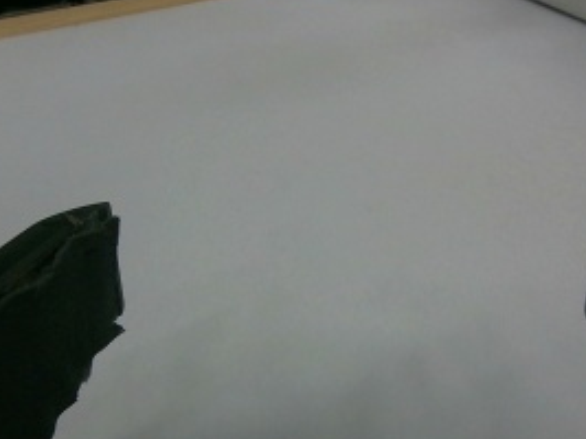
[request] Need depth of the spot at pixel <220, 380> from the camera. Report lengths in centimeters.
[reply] Estimated at 16.7 centimeters.
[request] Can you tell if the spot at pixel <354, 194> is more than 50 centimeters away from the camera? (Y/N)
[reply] N
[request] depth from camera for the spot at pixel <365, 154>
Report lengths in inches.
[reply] I'd estimate 10.1 inches.
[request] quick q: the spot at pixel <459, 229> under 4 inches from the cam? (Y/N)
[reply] N
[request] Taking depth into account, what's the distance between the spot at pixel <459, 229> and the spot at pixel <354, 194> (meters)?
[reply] My estimate is 0.052 meters.
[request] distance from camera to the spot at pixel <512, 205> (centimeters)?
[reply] Looks like 23.0 centimeters.
